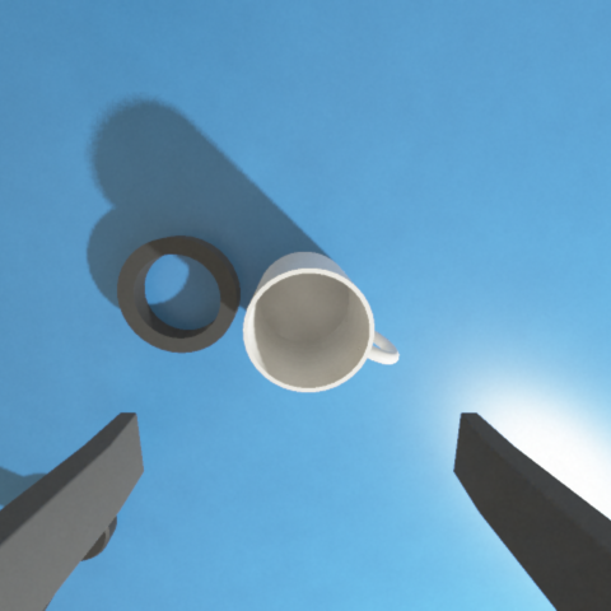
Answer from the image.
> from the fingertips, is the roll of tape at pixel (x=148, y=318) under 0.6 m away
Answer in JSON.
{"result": true}
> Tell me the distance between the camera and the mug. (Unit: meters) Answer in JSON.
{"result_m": 0.334}
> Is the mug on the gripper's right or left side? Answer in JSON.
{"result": "right"}
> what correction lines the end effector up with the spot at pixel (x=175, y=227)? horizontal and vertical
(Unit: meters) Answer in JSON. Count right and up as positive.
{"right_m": -0.110, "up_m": 0.060}
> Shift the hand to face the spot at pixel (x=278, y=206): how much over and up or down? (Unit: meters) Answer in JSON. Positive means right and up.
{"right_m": -0.018, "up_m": 0.078}
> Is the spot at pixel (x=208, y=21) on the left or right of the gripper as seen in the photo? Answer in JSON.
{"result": "left"}
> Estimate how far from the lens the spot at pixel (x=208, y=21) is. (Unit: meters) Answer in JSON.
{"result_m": 0.272}
